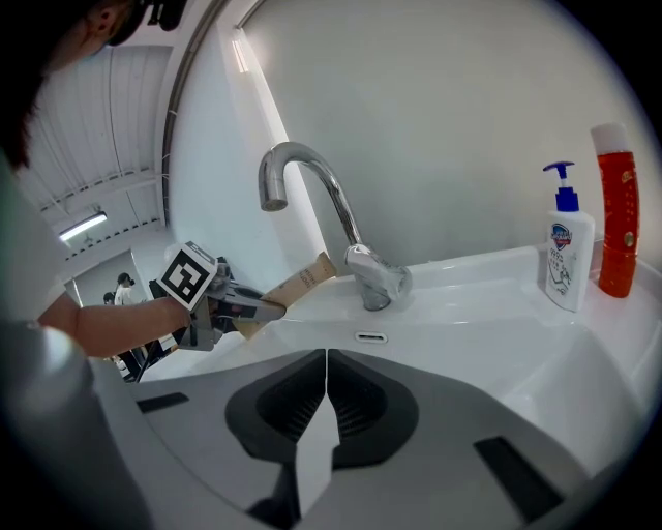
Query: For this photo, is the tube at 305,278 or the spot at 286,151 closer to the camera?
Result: The spot at 286,151
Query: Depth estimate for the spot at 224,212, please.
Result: About 55.9cm
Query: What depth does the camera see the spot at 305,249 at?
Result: About 49.8cm
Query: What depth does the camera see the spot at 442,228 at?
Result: About 32.1cm
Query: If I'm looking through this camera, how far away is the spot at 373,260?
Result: About 16.9cm
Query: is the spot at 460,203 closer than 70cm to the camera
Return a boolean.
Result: True
